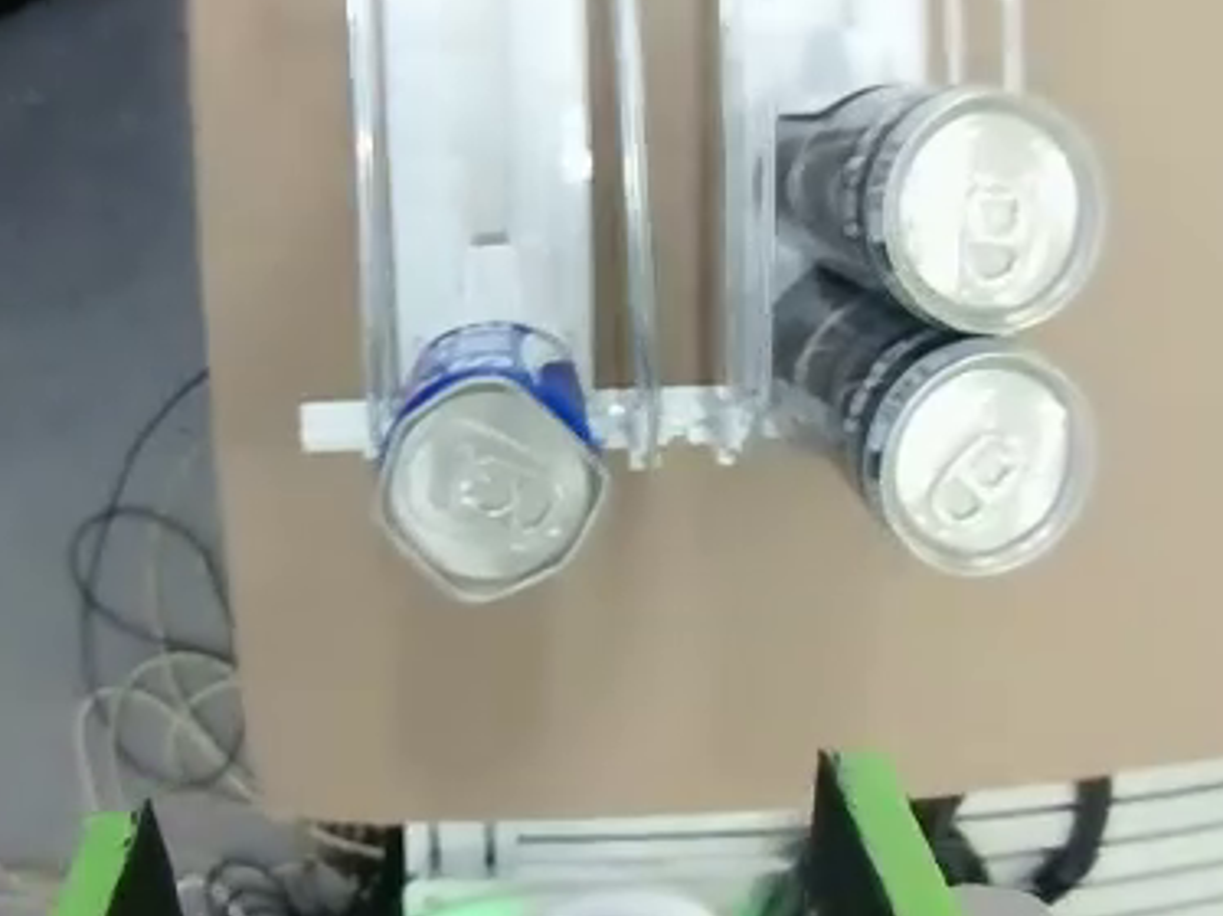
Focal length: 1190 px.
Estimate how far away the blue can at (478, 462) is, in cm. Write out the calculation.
Real size ~ 5.0 cm
Opposite edges: (379, 493), (589, 429)
Size in pixels = sqrt((589 - 379)**2 + (493 - 429)**2) = 220 px
Distance from the camera = focal length * real size / size in pixels = 1190 * 5.0 / 220 = 27.0 cm
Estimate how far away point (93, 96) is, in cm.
128.3
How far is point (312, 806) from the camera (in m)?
0.465
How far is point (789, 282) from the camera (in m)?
0.391
